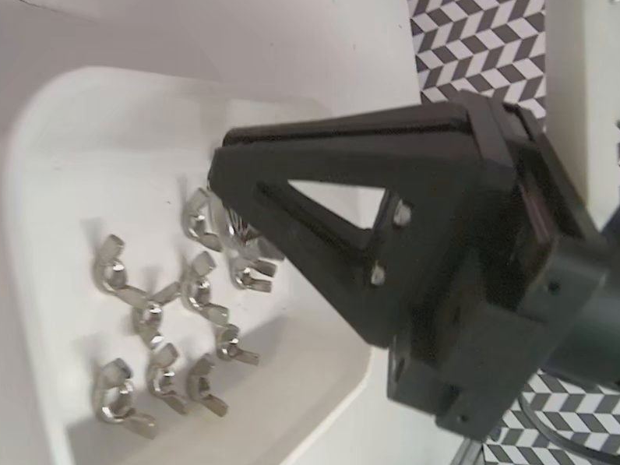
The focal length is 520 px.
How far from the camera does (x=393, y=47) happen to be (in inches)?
25.95

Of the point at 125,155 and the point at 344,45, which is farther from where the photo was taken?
the point at 344,45

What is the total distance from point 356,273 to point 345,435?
11.07 inches

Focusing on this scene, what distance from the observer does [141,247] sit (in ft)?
0.822

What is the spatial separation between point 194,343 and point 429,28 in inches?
25.30

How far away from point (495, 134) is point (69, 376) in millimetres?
180

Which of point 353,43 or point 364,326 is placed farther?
point 353,43

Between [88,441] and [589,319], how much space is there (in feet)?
0.615

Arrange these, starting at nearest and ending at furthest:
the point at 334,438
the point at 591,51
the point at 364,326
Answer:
the point at 591,51 < the point at 364,326 < the point at 334,438

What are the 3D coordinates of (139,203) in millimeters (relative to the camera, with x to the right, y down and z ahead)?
(-86, -13, 252)

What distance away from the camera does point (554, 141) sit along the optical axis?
6.56 inches

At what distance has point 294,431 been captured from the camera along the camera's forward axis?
0.841 ft

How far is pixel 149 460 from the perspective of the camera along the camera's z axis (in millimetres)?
224

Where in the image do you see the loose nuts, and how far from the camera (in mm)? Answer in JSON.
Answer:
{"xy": [155, 315], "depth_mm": 248}

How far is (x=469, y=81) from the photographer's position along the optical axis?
0.774m

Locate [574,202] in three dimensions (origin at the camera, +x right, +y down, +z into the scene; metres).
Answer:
(0.067, -0.007, 0.154)

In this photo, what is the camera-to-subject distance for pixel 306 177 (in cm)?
17.5

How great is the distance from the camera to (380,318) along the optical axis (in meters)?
0.182
